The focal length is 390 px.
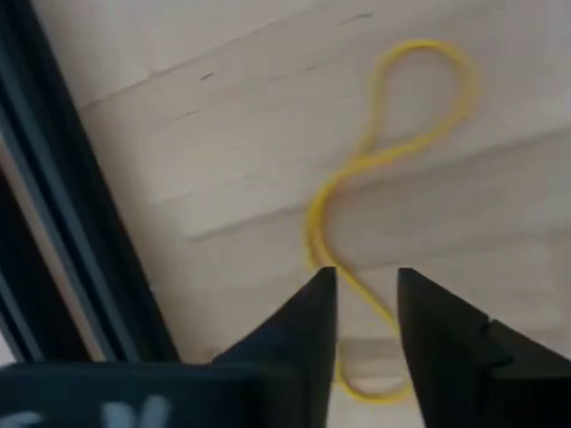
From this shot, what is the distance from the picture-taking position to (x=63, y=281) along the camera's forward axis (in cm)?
20.0

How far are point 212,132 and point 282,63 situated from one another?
0.038 metres

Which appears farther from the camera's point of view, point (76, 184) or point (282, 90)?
point (76, 184)

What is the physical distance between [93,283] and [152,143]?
67 millimetres

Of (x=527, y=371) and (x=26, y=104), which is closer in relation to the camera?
(x=527, y=371)

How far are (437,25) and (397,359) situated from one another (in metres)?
0.121

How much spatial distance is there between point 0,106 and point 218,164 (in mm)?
92

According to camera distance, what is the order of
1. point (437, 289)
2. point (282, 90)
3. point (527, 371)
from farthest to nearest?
point (282, 90) → point (437, 289) → point (527, 371)

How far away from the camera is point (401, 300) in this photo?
95 mm

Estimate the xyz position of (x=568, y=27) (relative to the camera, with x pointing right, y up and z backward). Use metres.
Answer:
(0.083, 0.055, -0.105)

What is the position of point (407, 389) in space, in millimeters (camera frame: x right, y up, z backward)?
(49, -71, -150)

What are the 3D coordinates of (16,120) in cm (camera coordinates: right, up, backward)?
(-10.9, 3.8, -16.6)

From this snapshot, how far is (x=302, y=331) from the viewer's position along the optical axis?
0.067 meters

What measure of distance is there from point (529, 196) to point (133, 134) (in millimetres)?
151

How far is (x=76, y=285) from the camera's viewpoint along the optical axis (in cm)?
17.5

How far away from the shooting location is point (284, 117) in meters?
0.140

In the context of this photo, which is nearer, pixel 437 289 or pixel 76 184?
pixel 437 289

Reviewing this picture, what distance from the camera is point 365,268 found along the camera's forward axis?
0.144 m

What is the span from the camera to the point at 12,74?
16.1 cm

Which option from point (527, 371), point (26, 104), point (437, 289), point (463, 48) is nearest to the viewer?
point (527, 371)

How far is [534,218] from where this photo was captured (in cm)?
12.0

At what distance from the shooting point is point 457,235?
130mm

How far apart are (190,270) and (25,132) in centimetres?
8.7
